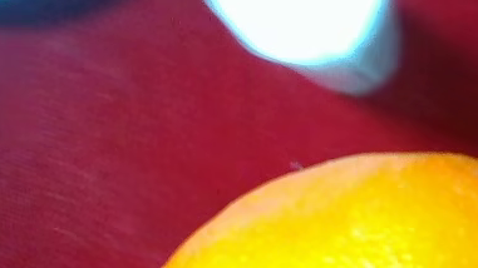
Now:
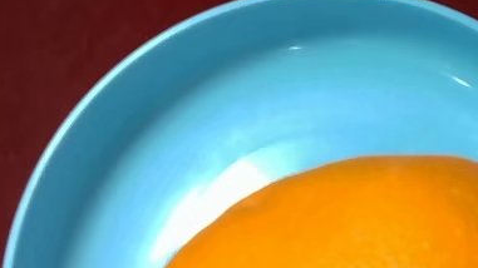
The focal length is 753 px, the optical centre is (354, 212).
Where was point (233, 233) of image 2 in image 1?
moved
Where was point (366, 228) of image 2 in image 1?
moved
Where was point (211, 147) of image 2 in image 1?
out of view
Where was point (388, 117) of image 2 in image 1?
out of view
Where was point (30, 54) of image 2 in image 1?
out of view
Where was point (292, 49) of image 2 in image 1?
out of view
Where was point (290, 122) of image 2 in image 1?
out of view
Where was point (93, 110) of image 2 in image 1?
out of view
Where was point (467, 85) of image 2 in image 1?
out of view
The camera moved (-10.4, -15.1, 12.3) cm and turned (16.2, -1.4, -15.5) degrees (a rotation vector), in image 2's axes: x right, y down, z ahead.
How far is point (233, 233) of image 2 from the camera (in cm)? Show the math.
In image 1: it moved, so can't triangulate
Estimated depth ≈ 9.4 cm
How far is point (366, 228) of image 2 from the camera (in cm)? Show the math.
In image 1: it moved, so can't triangulate
Estimated depth ≈ 8.7 cm
